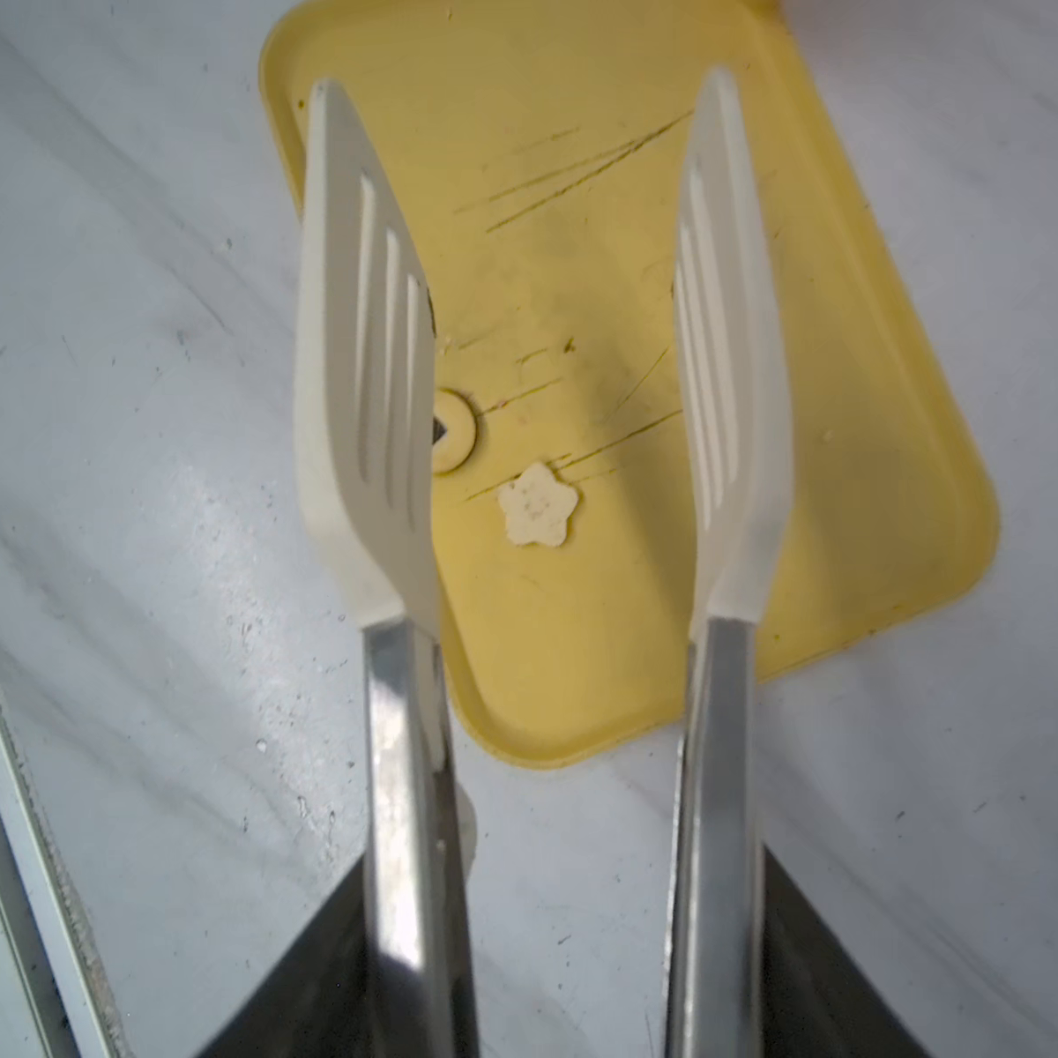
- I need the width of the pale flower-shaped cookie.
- 3.0cm
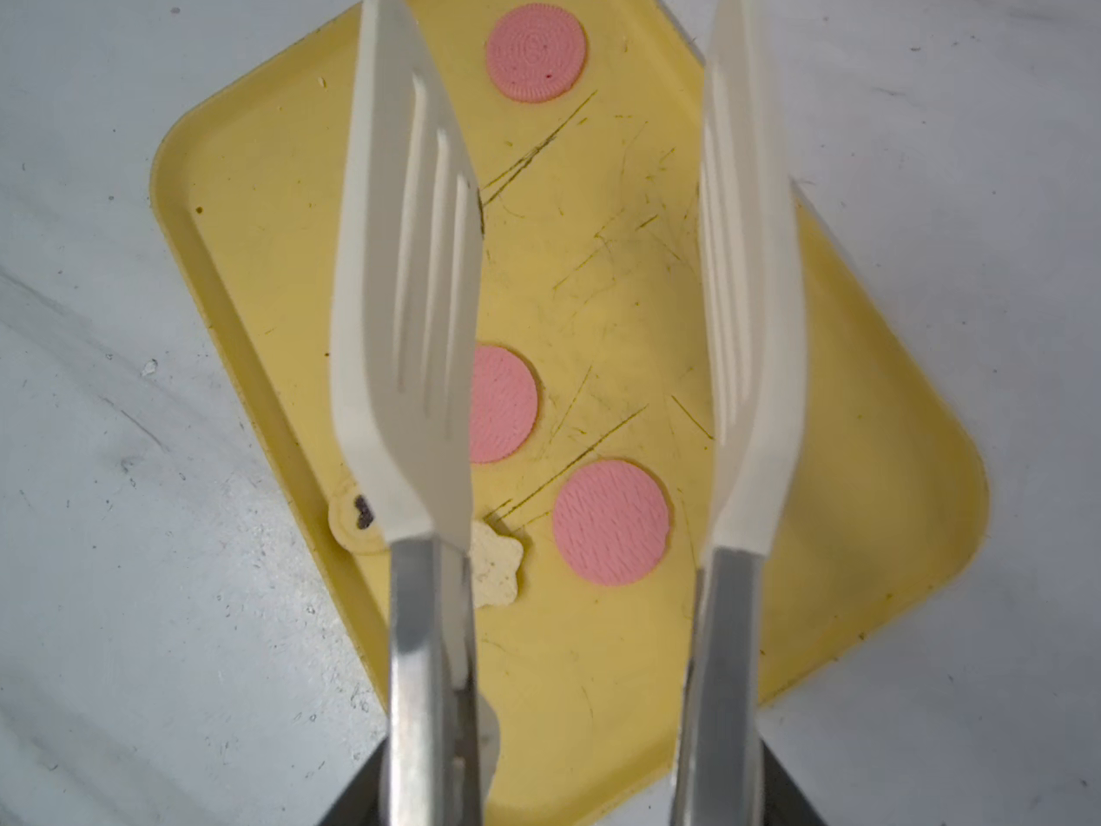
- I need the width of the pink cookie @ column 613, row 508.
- 4.3cm
